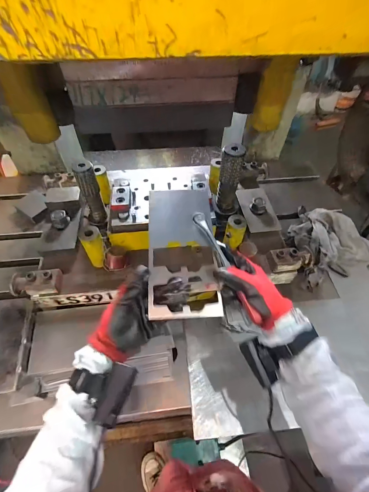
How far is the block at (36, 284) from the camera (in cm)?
51.7
